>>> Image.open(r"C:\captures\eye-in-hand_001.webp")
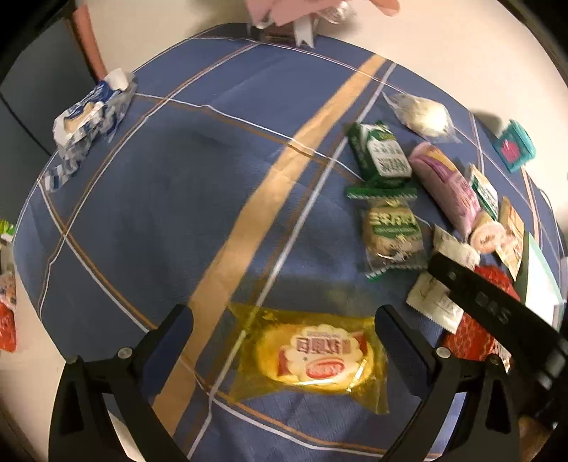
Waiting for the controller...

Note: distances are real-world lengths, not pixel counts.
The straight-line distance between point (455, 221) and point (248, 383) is 9 inches.
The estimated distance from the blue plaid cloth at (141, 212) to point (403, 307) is 9 inches.
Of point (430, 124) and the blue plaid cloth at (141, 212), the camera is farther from point (430, 124).
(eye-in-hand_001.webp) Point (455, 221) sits 7 inches from the camera.
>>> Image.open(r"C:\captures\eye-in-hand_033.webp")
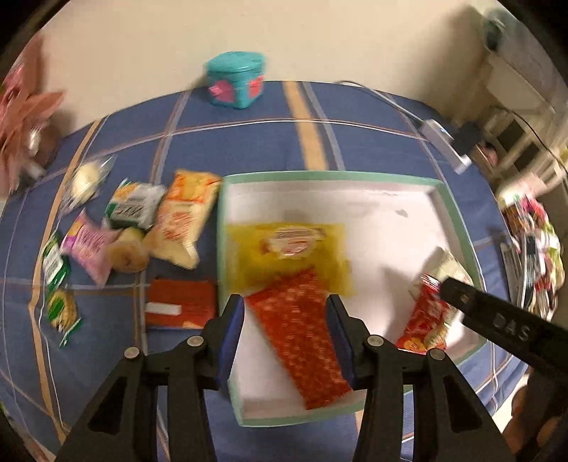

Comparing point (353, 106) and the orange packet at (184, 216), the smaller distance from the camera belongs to the orange packet at (184, 216).
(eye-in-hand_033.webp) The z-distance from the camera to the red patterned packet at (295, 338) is 6 inches.
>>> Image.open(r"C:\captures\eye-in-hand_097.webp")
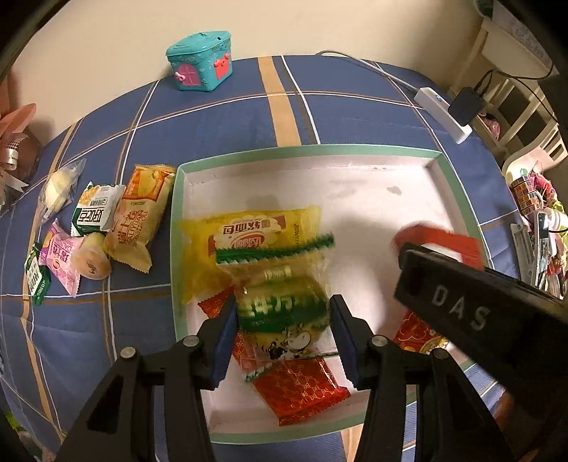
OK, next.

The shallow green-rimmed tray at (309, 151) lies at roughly 7 inches from the camera.
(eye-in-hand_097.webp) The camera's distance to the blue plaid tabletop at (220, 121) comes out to 9 inches.
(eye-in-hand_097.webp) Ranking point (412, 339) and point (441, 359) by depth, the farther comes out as point (412, 339).
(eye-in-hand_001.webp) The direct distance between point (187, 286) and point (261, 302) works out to 2 inches.
